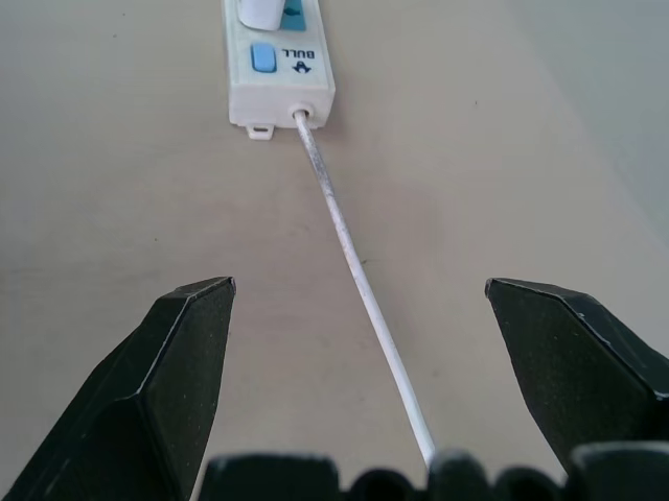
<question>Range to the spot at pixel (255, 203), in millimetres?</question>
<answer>233mm</answer>
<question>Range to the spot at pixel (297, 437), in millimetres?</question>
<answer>182mm</answer>
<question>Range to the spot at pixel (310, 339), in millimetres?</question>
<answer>205mm</answer>
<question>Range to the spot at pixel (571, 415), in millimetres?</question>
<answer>72mm</answer>
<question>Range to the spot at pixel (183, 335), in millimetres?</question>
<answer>71mm</answer>
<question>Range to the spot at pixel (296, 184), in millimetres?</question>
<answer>247mm</answer>
